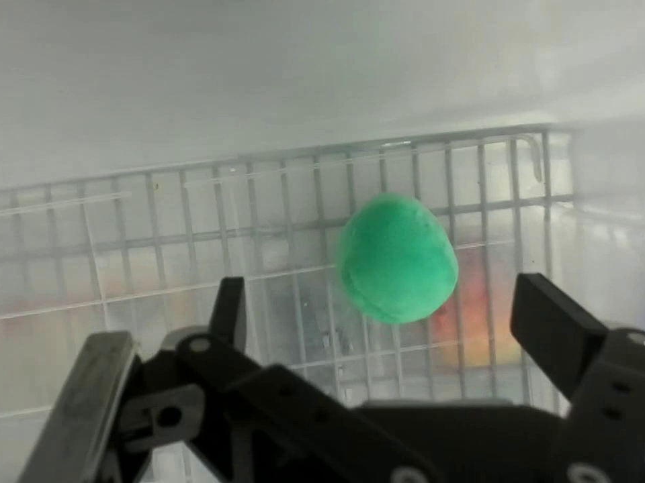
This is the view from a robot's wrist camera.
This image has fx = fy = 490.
- Which one is closer to the lens, the surface at x=273, y=419 or the surface at x=482, y=241, in this image?
- the surface at x=273, y=419
- Is the surface at x=441, y=448 nearer the camera than the surface at x=228, y=252 is? True or false?
- true
- how far away is the surface at x=90, y=46 from the camera in this shot
Give it in m.
- around 0.268 metres
- What depth does the camera see the surface at x=398, y=347 at? Give it in m.
- around 0.311 metres
